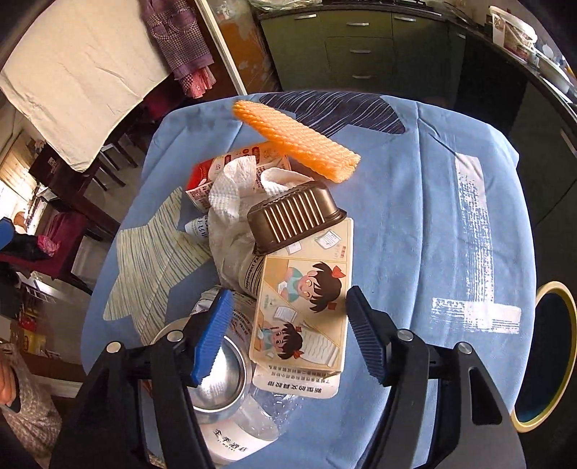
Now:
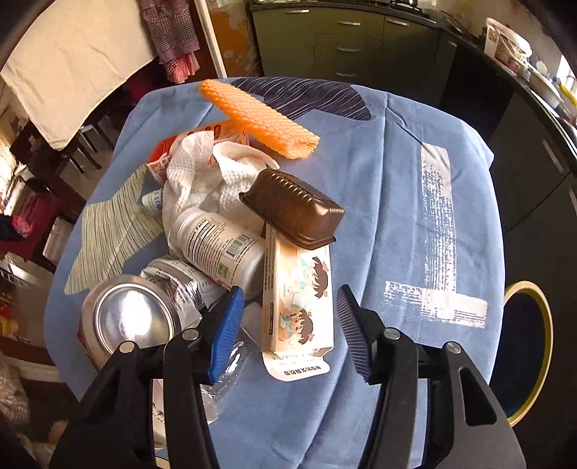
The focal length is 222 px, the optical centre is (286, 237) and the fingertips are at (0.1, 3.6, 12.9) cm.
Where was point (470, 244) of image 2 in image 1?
[504, 253]
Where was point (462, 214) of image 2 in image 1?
[496, 223]
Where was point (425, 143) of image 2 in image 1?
[458, 154]
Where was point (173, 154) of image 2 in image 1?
[214, 181]
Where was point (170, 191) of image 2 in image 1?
[217, 219]
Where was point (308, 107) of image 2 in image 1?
[342, 123]
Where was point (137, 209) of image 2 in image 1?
[177, 235]
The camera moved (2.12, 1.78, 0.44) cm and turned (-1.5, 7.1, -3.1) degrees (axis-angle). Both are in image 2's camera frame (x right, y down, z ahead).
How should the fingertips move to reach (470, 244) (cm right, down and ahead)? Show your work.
Same point in image 1: (504, 253)
Lens distortion: too large to triangulate
Depth ≈ 16.9 cm
Right of the camera ≈ 18.8 cm
Down from the camera ≈ 0.6 cm
Offset = (right, down, depth) − fingertips = (18.8, 0.6, 16.9) − (0.1, 3.6, 12.9) = (18.7, -3.0, 4.0) cm
Between the fingers? no
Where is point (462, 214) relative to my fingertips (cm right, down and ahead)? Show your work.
Same point in image 1: (496, 223)
Lens distortion: too large to triangulate
Depth ≈ 18.1 cm
Right of the camera ≈ 18.8 cm
Down from the camera ≈ -2.5 cm
Offset = (right, down, depth) − fingertips = (18.8, -2.5, 18.1) − (0.1, 3.6, 12.9) = (18.7, -6.1, 5.2) cm
Between the fingers? no
